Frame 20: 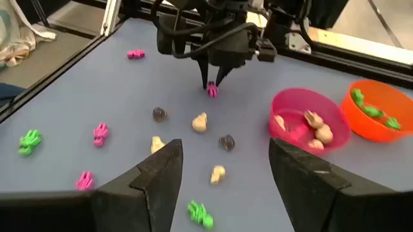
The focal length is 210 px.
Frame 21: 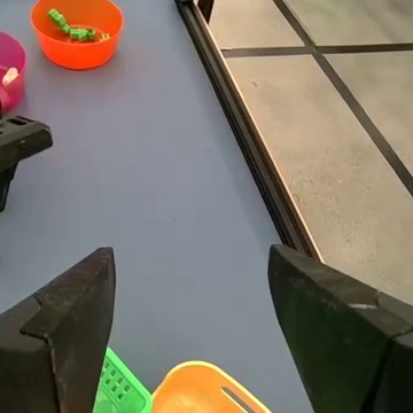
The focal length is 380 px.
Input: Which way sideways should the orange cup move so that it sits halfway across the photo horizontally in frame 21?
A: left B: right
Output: B
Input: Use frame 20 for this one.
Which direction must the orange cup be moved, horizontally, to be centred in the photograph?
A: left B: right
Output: A
